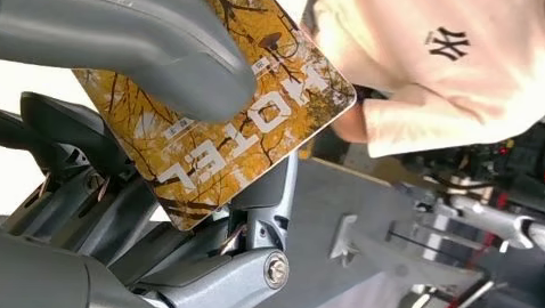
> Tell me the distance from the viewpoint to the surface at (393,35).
939 millimeters
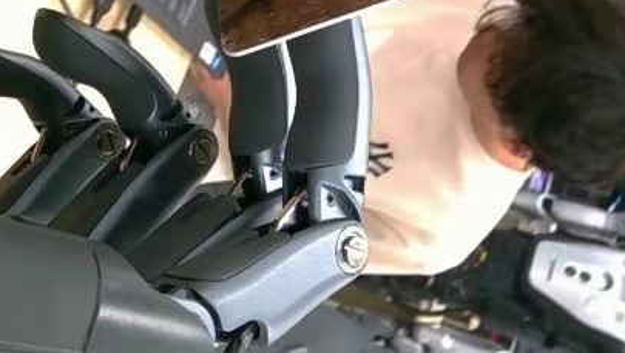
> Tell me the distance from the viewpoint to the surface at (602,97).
747 millimeters
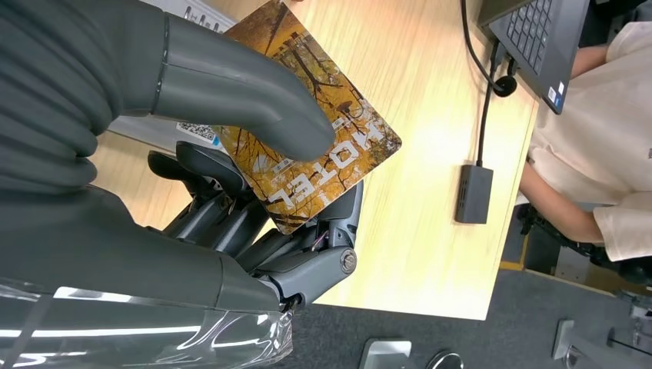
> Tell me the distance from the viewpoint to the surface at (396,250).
360 millimeters
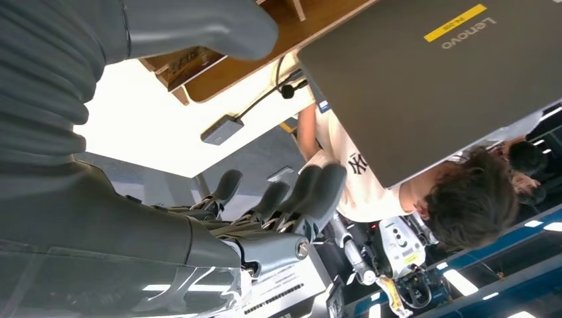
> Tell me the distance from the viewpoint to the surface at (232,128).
537 millimeters
